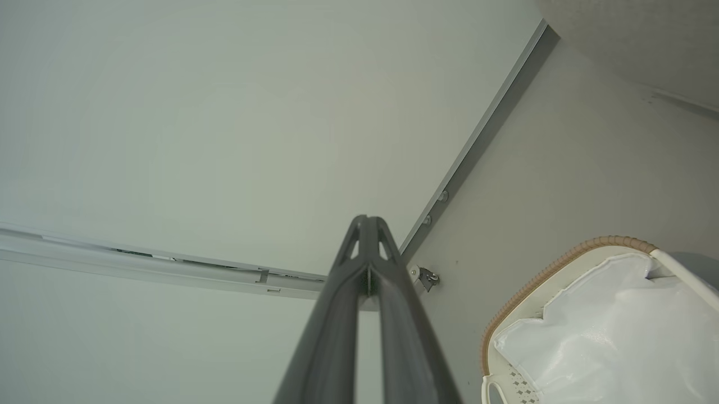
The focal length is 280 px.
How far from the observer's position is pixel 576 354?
0.348 meters

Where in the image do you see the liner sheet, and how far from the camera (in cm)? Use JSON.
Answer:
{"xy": [612, 331], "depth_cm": 32.0}

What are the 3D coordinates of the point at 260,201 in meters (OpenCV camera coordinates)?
(-0.250, 0.000, 0.692)

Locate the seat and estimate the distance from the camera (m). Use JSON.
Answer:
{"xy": [646, 38], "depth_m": 0.183}

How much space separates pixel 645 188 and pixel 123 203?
100.2cm

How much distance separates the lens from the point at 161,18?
0.453 meters

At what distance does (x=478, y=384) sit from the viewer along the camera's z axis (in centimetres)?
54.2

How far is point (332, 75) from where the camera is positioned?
1.757 feet

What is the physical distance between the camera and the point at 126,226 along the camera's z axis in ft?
2.242

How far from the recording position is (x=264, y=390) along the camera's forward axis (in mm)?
571

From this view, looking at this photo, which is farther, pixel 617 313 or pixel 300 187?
pixel 300 187

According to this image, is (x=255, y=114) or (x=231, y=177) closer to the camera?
(x=255, y=114)

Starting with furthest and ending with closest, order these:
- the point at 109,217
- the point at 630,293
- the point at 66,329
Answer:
the point at 109,217
the point at 66,329
the point at 630,293

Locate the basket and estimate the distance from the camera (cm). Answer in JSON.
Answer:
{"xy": [539, 280], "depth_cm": 33.9}

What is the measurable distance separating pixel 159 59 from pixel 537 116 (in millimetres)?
740

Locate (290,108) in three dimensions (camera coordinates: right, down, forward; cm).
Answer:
(-14.4, -19.3, 56.5)

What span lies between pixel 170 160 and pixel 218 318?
38.5cm

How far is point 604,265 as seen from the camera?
298 millimetres

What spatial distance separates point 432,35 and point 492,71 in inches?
5.91

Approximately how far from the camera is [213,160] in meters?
0.613
